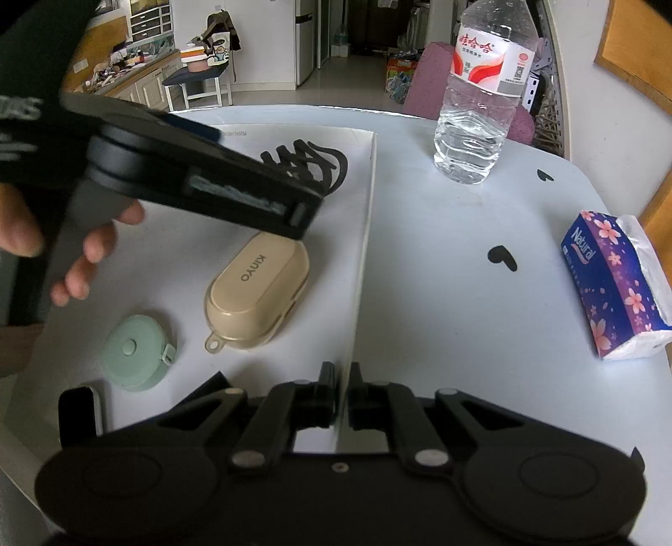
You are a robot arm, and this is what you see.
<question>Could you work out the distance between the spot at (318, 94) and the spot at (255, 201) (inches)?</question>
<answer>103.4 inches.</answer>
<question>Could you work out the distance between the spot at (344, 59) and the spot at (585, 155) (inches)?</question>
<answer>145.7 inches.</answer>
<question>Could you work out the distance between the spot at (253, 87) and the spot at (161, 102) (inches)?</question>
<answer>32.4 inches.</answer>
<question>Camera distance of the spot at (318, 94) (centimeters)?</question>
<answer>219.4 centimeters.</answer>
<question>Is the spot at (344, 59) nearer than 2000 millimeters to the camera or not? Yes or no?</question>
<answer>No.</answer>
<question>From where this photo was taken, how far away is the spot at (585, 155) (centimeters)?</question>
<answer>35.0 centimeters.</answer>
